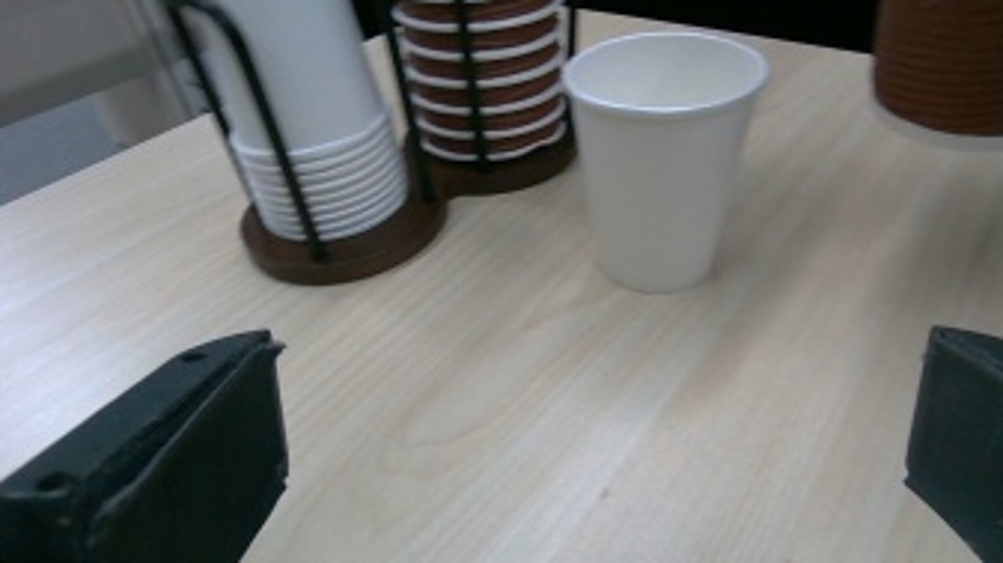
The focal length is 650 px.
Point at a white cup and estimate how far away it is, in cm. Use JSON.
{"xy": [662, 84], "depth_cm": 27.7}
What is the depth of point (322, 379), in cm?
25.8
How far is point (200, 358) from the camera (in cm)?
7.7
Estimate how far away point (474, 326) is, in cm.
27.6
